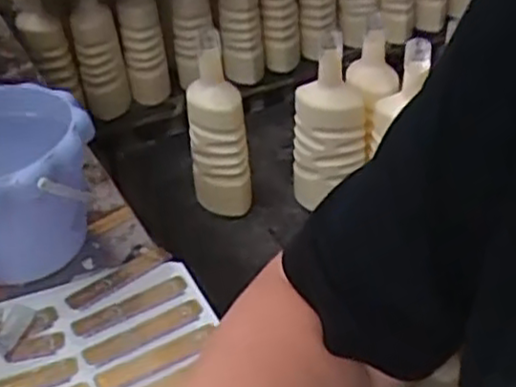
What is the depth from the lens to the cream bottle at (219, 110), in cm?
101.9
